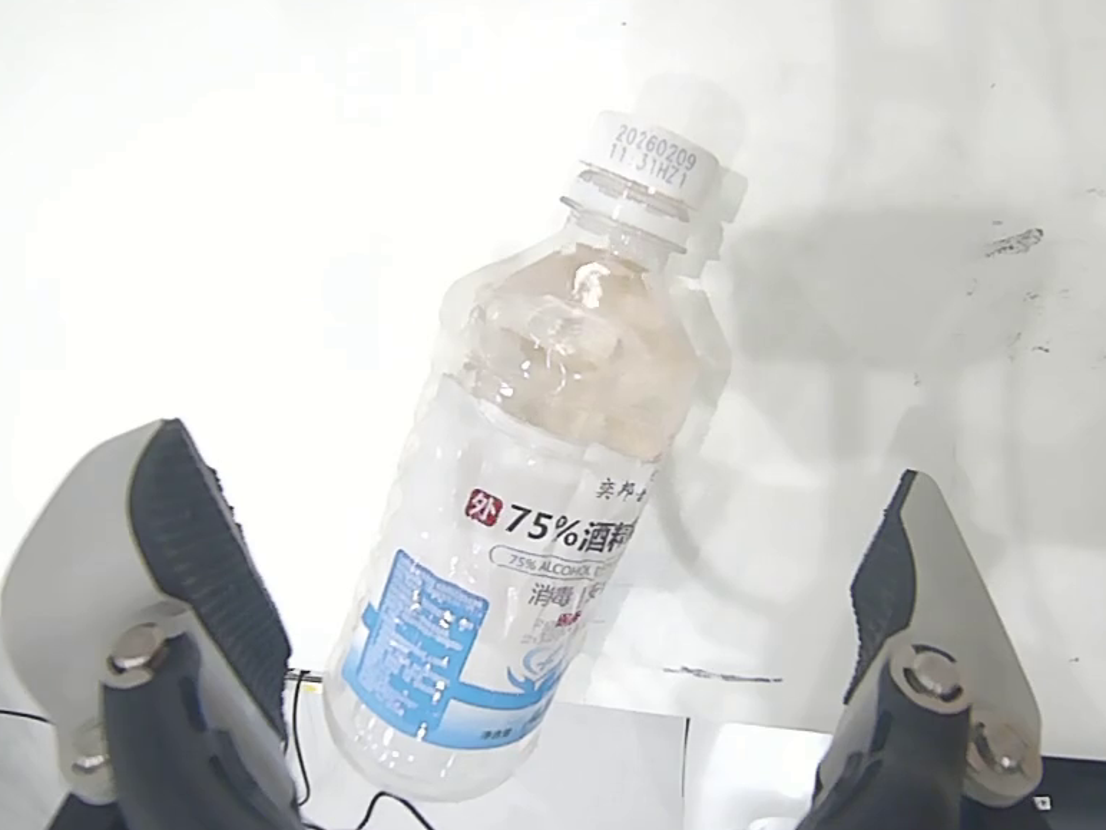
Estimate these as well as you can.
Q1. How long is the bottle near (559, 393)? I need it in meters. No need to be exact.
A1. Approx. 0.17 meters

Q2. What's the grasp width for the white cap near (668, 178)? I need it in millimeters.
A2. Approx. 28 millimeters

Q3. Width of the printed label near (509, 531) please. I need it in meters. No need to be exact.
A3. Approx. 0.05 meters

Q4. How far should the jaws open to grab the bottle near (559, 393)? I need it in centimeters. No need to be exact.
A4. Approx. 6 centimeters

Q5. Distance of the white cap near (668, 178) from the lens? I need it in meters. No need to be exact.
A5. Approx. 0.14 meters

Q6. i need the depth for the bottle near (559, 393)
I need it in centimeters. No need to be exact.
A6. Approx. 15 centimeters

